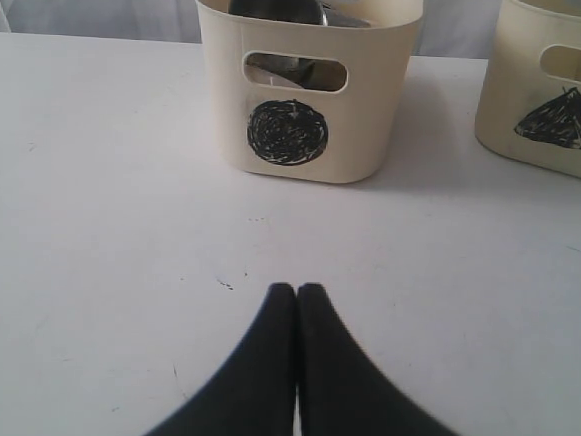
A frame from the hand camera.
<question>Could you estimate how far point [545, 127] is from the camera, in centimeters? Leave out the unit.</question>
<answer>42.9</answer>
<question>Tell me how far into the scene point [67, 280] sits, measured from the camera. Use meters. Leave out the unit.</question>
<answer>0.335</answer>
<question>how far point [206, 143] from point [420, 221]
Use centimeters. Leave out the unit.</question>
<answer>22.0</answer>
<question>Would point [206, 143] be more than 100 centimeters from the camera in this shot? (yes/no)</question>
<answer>No</answer>
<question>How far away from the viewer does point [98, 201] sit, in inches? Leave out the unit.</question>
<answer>15.9</answer>
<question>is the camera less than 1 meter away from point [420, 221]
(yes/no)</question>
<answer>Yes</answer>
